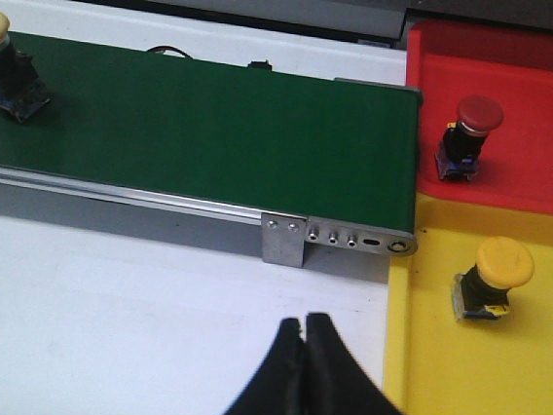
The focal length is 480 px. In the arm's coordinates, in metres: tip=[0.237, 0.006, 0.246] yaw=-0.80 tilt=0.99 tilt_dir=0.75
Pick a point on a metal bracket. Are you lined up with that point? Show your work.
Metal bracket: at (282, 231)
Going straight down, the gripper lands: below the image
Offset right in the image ≈ -0.014 m
Offset up in the image ≈ 0.162 m
Image right, in the arm's axes = (cos(yaw), sin(yaw)) = (cos(-0.80), sin(-0.80)) = (0.697, -0.717)
Image up, in the arm's axes = (-sin(yaw), cos(yaw)) = (0.717, 0.697)
Move = offset right × image right + offset up × image up = -0.014 × (0.697, -0.717) + 0.162 × (0.717, 0.697) = (0.106, 0.123) m
New position = tip + move = (0.237, 0.006) + (0.106, 0.123) = (0.343, 0.129) m
Length of the move = √(0.106² + 0.123²) = 0.162 m
Lined up (within 0.02 m)? 0.162 ≥ 0.02, so no
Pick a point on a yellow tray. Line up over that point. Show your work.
Yellow tray: at (512, 392)
Going straight down, the gripper lands: below the image
Offset right in the image ≈ 0.152 m
Offset up in the image ≈ 0.063 m
Image right, in the arm's axes = (cos(yaw), sin(yaw)) = (cos(-0.80), sin(-0.80)) = (0.697, -0.717)
Image up, in the arm's axes = (-sin(yaw), cos(yaw)) = (0.717, 0.697)
Move = offset right × image right + offset up × image up = 0.152 × (0.697, -0.717) + 0.063 × (0.717, 0.697) = (0.151, -0.065) m
New position = tip + move = (0.237, 0.006) + (0.151, -0.065) = (0.388, -0.059) m
Length of the move = √(0.151² + (-0.065)²) = 0.164 m
Lined up before the move (within 0.02 m)? 0.164 ≥ 0.02, so no
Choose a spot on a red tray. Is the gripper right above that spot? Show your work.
Red tray: at (547, 163)
Going straight down, the gripper lands: below the image
Offset right in the image ≈ 0.242 m
Offset up in the image ≈ 0.282 m
Image right, in the arm's axes = (cos(yaw), sin(yaw)) = (cos(-0.80), sin(-0.80)) = (0.697, -0.717)
Image up, in the arm's axes = (-sin(yaw), cos(yaw)) = (0.717, 0.697)
Move = offset right × image right + offset up × image up = 0.242 × (0.697, -0.717) + 0.282 × (0.717, 0.697) = (0.371, 0.023) m
New position = tip + move = (0.237, 0.006) + (0.371, 0.023) = (0.608, 0.029) m
Length of the move = √(0.371² + 0.023²) = 0.372 m
Lined up (within 0.02 m)? 0.372 ≥ 0.02, so no
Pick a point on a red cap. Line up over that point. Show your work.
Red cap: at (480, 112)
Going straight down, the gripper lands: below the image
Offset right in the image ≈ 0.147 m
Offset up in the image ≈ 0.264 m
Image right, in the arm's axes = (cos(yaw), sin(yaw)) = (cos(-0.80), sin(-0.80)) = (0.697, -0.717)
Image up, in the arm's axes = (-sin(yaw), cos(yaw)) = (0.717, 0.697)
Move = offset right × image right + offset up × image up = 0.147 × (0.697, -0.717) + 0.264 × (0.717, 0.697) = (0.292, 0.079) m
New position = tip + move = (0.237, 0.006) + (0.292, 0.079) = (0.529, 0.085) m
Length of the move = √(0.292² + 0.079²) = 0.302 m
Lined up before the move (within 0.02 m)? 0.302 ≥ 0.02, so no
